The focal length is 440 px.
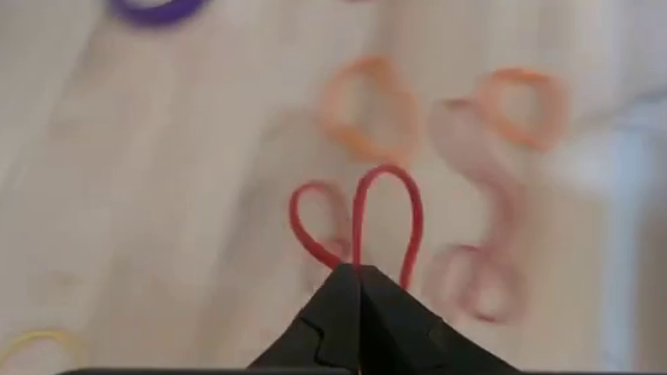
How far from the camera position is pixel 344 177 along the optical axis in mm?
243

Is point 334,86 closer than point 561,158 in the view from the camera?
Yes

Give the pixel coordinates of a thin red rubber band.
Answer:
(359, 220)

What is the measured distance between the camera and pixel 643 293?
0.31 metres

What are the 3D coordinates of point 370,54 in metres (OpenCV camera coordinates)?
(0.022, -0.080, 0.268)

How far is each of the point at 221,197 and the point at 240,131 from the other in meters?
0.04

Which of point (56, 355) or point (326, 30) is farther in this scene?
point (326, 30)

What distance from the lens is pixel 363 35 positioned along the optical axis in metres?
0.27

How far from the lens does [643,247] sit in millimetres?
317

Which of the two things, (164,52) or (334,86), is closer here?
(164,52)

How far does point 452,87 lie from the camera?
0.28 meters

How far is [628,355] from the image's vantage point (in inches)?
11.35

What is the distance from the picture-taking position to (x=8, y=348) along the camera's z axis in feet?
0.56

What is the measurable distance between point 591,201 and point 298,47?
0.23 metres

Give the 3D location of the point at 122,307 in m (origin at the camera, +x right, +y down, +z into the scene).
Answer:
(-0.094, 0.054, 0.188)

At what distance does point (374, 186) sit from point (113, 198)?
0.14 m

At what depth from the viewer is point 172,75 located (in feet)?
0.72

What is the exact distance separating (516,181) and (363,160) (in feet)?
0.36
